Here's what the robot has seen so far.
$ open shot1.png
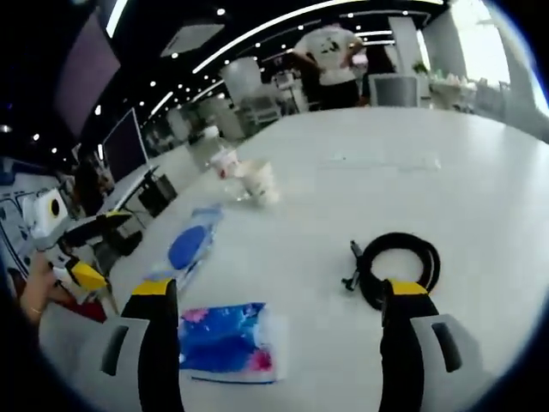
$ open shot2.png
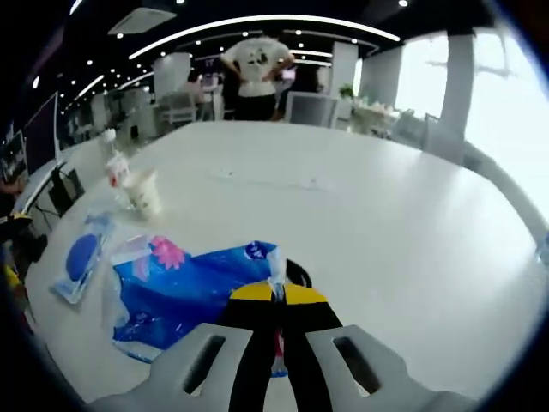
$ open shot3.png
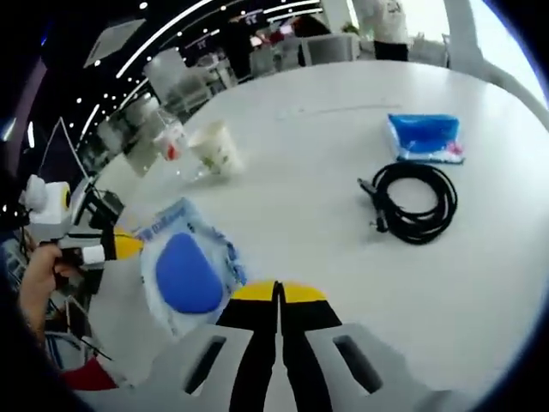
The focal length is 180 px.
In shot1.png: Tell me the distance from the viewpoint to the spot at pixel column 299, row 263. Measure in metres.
Around 0.230m.
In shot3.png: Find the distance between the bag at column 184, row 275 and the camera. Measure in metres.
The camera is 0.172m from the bag at column 184, row 275.
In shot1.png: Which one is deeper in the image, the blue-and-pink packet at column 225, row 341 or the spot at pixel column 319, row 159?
The spot at pixel column 319, row 159 is further.
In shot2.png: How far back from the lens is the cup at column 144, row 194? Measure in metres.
It's roughly 0.254m from the lens.
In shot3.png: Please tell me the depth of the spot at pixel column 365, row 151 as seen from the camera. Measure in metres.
Its depth is about 0.228m.
